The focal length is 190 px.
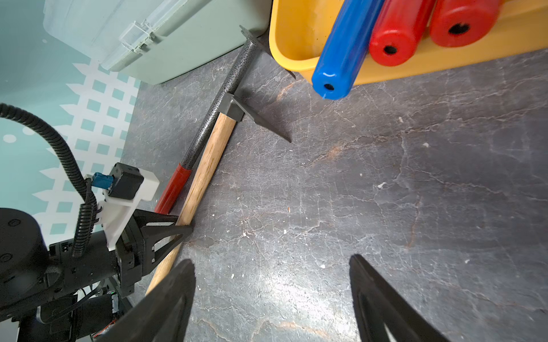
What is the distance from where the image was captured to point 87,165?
0.605 m

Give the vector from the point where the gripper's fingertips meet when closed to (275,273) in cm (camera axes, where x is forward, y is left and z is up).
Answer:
(13.1, -0.7, -6.8)

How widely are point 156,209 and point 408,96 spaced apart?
41.7 cm

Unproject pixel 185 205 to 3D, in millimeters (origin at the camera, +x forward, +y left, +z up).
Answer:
(322, 140, -63)

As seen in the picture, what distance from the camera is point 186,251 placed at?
32.9 cm

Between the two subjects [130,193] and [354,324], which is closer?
[354,324]

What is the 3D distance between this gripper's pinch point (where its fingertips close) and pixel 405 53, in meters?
0.134

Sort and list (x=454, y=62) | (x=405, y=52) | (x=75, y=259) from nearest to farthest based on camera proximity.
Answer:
(x=405, y=52) → (x=454, y=62) → (x=75, y=259)

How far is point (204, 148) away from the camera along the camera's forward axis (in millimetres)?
346

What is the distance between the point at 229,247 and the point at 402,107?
0.857 feet

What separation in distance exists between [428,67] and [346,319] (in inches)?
8.47

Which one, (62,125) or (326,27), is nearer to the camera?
(326,27)

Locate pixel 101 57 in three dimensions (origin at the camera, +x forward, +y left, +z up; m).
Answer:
(0.418, 0.366, 0.219)

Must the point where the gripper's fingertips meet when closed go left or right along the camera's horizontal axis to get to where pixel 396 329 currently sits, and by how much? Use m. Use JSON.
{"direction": "right", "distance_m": 0.040}

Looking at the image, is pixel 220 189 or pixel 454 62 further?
pixel 220 189

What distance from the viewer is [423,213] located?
0.158 metres

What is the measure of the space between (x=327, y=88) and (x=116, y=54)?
18.31 inches

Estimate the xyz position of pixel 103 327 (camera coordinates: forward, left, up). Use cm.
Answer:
(37.7, 32.6, -29.8)

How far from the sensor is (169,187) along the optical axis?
35.1 centimetres

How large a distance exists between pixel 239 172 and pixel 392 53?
226 millimetres

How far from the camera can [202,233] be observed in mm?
314

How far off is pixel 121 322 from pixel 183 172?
305 mm

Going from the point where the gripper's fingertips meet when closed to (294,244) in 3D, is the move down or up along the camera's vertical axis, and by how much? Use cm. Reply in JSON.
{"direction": "down", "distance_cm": 3.3}

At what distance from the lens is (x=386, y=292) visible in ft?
0.229

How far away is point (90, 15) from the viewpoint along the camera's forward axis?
1.046ft

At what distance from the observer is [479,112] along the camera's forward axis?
0.491ft

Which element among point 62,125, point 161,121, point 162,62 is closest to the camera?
point 162,62
